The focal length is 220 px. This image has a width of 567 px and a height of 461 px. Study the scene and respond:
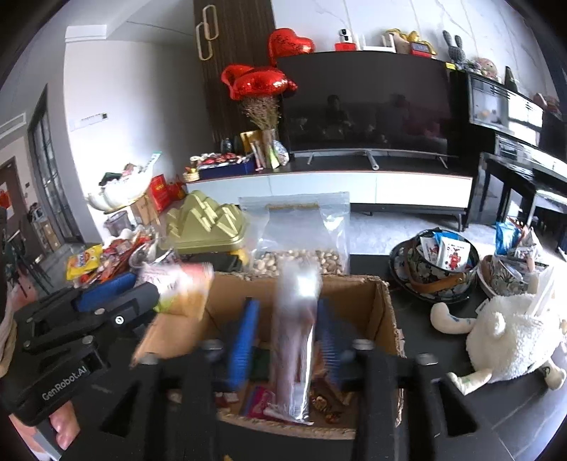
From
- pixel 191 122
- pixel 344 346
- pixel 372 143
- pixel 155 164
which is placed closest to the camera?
pixel 344 346

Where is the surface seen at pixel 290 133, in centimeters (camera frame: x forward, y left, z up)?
(138.8, -2.3, 77.2)

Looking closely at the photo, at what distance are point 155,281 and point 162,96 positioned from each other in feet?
10.450

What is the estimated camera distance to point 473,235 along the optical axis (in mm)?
1099

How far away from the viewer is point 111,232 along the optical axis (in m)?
1.652

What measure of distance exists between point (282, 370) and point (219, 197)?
1.479m

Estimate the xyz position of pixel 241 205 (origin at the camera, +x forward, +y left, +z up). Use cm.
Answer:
(40.3, 8.7, 7.3)

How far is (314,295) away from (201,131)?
3.743 m

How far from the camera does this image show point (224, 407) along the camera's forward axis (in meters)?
0.220

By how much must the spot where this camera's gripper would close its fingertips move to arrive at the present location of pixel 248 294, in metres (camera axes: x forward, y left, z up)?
(0.127, 0.047, -0.025)

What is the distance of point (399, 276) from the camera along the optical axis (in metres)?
0.385

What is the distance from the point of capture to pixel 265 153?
1.384 meters

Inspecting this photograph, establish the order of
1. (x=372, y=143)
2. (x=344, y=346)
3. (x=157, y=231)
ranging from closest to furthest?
(x=344, y=346)
(x=157, y=231)
(x=372, y=143)

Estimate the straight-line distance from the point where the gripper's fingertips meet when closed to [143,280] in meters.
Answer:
0.110

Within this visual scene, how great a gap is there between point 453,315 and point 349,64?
4.789ft

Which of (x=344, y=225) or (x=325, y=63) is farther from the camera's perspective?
(x=325, y=63)

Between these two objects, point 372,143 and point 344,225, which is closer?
point 344,225

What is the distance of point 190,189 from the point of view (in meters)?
1.468

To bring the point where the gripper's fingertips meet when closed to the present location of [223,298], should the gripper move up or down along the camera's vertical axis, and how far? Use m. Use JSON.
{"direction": "down", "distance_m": 0.034}

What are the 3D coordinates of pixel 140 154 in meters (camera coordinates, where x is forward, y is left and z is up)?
(2.000, 1.726, 1.052)

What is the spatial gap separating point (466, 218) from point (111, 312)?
1.662 meters

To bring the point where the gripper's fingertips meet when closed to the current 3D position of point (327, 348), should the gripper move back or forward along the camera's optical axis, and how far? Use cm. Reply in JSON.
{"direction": "back", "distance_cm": 5.0}

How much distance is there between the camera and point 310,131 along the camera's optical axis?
4.431 ft

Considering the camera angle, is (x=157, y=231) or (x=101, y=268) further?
(x=157, y=231)

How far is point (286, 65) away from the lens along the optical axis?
108.9 cm

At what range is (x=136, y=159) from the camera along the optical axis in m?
1.951

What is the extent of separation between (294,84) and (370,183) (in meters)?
0.829
